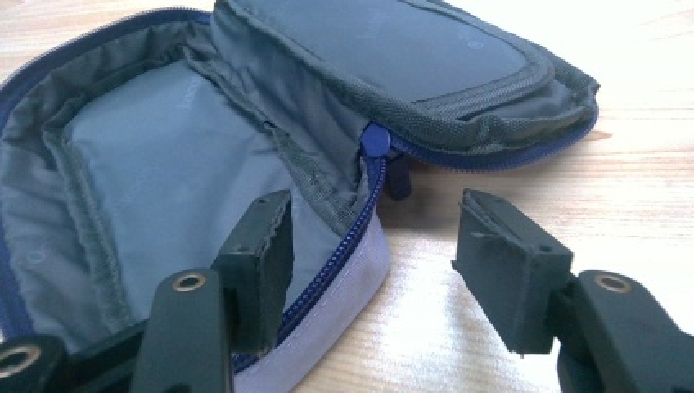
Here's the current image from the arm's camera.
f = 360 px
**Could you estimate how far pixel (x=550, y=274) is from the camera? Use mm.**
68 mm.

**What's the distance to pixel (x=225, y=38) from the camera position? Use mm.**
204 mm.

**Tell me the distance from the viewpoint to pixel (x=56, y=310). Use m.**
0.125 m.

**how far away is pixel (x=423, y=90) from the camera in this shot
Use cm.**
12.4 cm.

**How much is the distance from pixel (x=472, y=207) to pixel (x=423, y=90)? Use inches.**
2.0 in.

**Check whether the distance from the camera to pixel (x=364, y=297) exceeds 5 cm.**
Yes.

